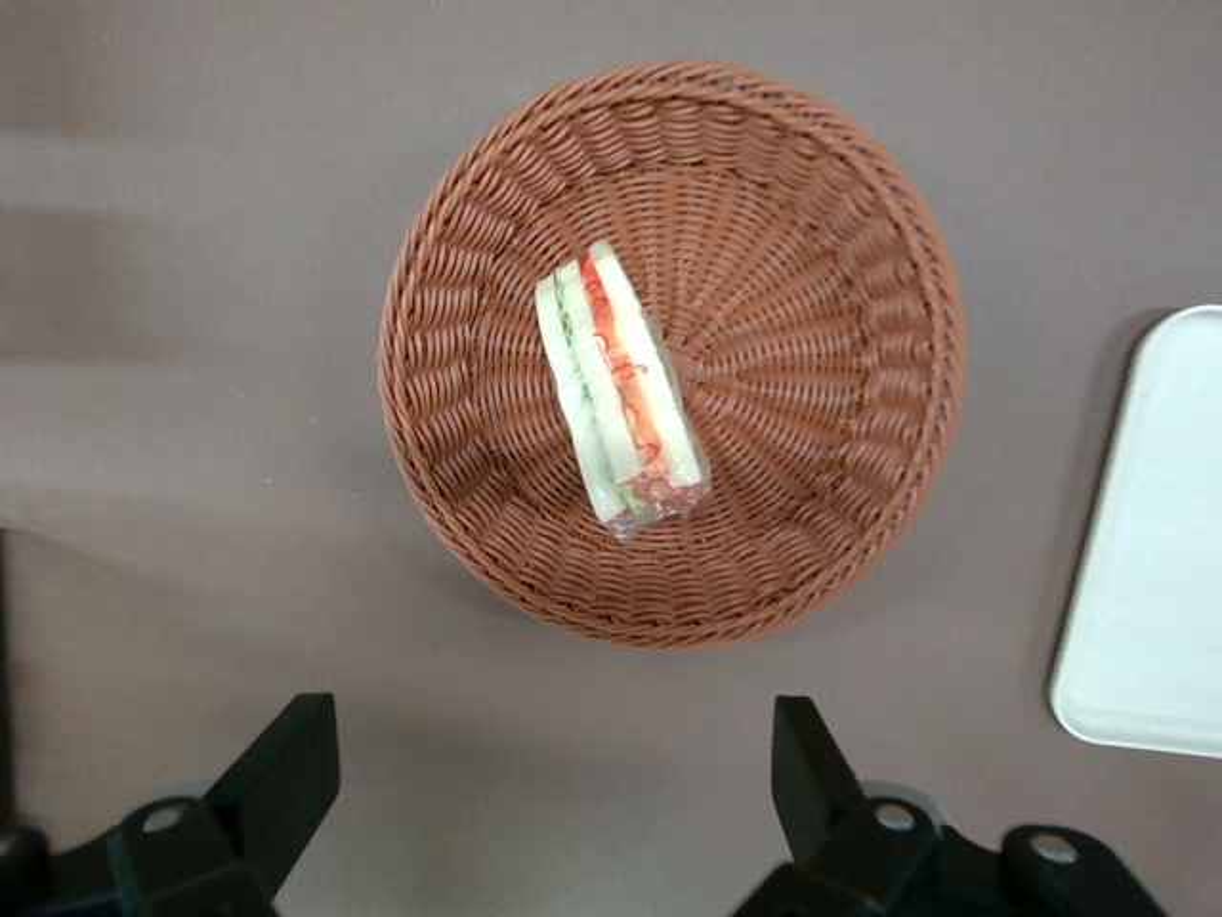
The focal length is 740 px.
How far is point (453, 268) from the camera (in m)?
0.383
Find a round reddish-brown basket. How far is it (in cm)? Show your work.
Location: (841, 383)
Endpoints: (383, 397), (959, 315)
Size in the image = √((959 − 383)² + (397 − 315)²) = 582 px
Physical size ≈ 28.9 cm
Depth = focal length × physical size ÷ size in the image = 740 × 28.9 ÷ 582 = 36.7 cm
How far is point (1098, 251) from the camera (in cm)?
40.4
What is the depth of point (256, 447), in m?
0.444
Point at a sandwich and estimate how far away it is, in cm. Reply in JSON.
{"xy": [619, 384], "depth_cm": 32.8}
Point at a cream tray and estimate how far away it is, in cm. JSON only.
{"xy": [1152, 535], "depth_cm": 43.2}
